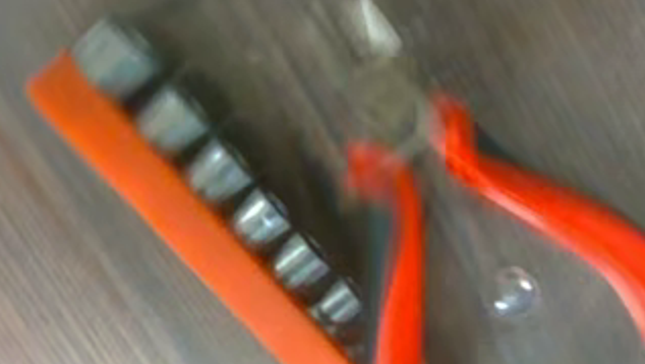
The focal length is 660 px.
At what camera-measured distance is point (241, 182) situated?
5.42 inches

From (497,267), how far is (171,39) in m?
0.089

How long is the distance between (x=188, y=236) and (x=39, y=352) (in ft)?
0.204

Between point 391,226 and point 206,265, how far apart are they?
0.042 meters

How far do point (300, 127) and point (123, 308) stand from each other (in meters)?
0.062

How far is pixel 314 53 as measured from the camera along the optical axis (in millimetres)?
143

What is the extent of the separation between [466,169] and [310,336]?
50 millimetres

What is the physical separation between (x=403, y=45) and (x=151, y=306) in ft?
0.281

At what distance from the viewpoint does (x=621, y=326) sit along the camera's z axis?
0.152 meters

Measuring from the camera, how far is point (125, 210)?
15.6 cm

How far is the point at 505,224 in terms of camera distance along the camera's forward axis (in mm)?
149

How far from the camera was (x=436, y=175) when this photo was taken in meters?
0.147

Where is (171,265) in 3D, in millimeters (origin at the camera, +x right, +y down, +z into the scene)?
(-35, 20, 158)

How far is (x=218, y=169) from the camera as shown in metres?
0.136

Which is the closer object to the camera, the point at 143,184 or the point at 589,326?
the point at 143,184

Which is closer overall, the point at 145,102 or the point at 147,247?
the point at 145,102

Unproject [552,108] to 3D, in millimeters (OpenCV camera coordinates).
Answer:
(50, -16, 142)

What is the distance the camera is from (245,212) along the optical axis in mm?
136

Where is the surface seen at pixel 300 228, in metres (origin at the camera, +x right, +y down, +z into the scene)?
(-0.005, 0.011, 0.151)

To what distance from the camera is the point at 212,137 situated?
13.6 cm
